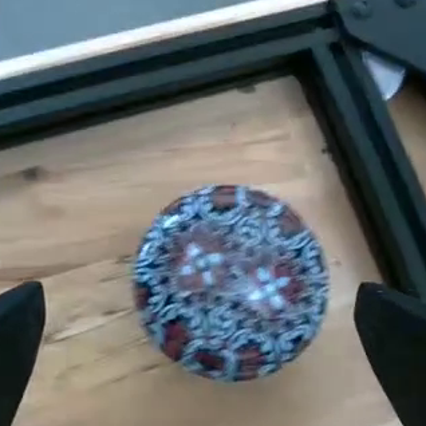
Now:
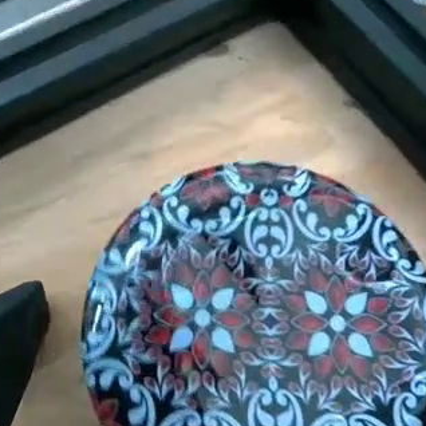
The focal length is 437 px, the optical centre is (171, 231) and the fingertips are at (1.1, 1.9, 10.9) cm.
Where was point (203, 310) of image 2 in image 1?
[203, 259]
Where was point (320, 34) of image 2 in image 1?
[319, 99]
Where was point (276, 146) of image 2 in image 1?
[266, 167]
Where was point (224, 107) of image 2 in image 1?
[238, 131]
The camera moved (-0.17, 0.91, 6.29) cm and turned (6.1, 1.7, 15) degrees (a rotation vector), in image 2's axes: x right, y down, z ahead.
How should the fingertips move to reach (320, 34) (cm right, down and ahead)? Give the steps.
Match in image 1: (319, 99)
Lens distortion: small
Corrected for the turn = (319, 99) rotated by (-6.1, -1.7, -15) degrees = (269, 118)
Disparity in y = 118 - 34 = 84 px
Pixels from centre = 118 - 231 = -113 px
Depth = (focal length × move down - pixels from centre × move ahead) / disparity = (437 × 0.91 - (-113) × 6.29) / 84 = (397.67 - (-710.77)) / 84 = 1108.44 / 84 = 13.2 cm
Right of the camera = (x - centre x) × depth / focal length = (320 - 171) × 13.2 / 437 = 4.5 cm
Down from the camera = (y - centre y) × depth / focal length = (34 - 231) × 13.2 / 437 = -6.0 cm
From the fingertips = (right, down, depth) - fingertips = (4.5, -6.0, 13.2) - (1.1, 1.9, 10.9) = (3.4, -7.9, 2.3) cm
Between the fingers? no
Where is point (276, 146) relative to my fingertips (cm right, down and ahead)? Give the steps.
Match in image 1: (266, 167)
Lens distortion: small
Corrected for the turn = (266, 167) rotated by (-6.1, -1.7, -15) degrees = (238, 193)
Disparity in y = 193 - 146 = 47 px
Pixels from centre = 193 - 231 = -38 px
Depth = (focal length × move down - pixels from centre × move ahead) / disparity = (437 × 0.91 - (-38) × 6.29) / 47 = (397.67 - (-239.02)) / 47 = 636.69 / 47 = 13.5 cm
Right of the camera = (x - centre x) × depth / focal length = (276 - 171) × 13.5 / 437 = 3.2 cm
Down from the camera = (y - centre y) × depth / focal length = (146 - 231) × 13.5 / 437 = -2.6 cm
From the fingertips = (right, down, depth) - fingertips = (3.2, -2.6, 13.5) - (1.1, 1.9, 10.9) = (2.1, -4.5, 2.6) cm
Between the fingers? no
